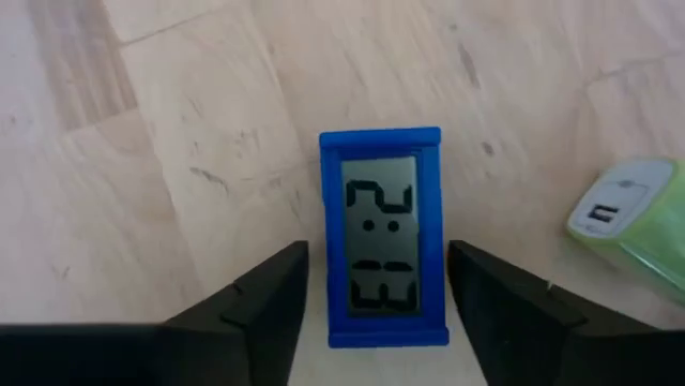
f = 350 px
How far into the scene is the blue digital clock located at column 380, row 236, counting from the camera? Roughly is fine. Reply in plain English.
From the lens, the blue digital clock located at column 380, row 236 is about 97 millimetres away.

Is it the pale green charger block located at column 630, row 220 or the point at column 472, row 76 that's farther from the camera? Reply in plain English.
Ranking the pale green charger block located at column 630, row 220 and the point at column 472, row 76 by depth, the farther comes out as the point at column 472, row 76.

Report the depth value at the point at column 558, row 129. Roughly is fine. Reply in plain English.
The point at column 558, row 129 has a depth from the camera of 110 millimetres.

Which is nearer to us in this shot, the point at column 280, row 266 or the point at column 463, row 347? Reply in plain English.
For the point at column 280, row 266 versus the point at column 463, row 347, closer to the camera is the point at column 280, row 266.

How far apart, point to point, are the point at column 463, row 347 and the pale green charger block located at column 630, row 220? Roughly is fine. Reply in plain English.
From the point at column 463, row 347 to the pale green charger block located at column 630, row 220 it is 60 millimetres.

